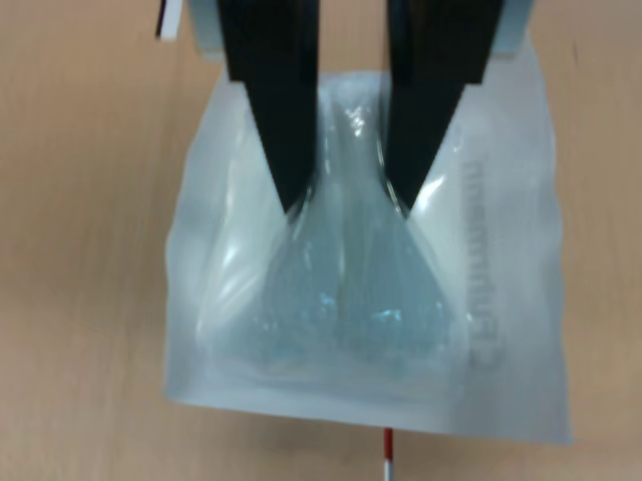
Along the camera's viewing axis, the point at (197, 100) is 0.22 m out.
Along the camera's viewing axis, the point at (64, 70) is 0.22 m out.
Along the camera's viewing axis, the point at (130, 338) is 0.18 m out.
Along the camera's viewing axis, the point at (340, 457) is 0.17 m out.
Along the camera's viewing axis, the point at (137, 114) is 0.21 m out.
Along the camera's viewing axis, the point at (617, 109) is 0.23 m out.
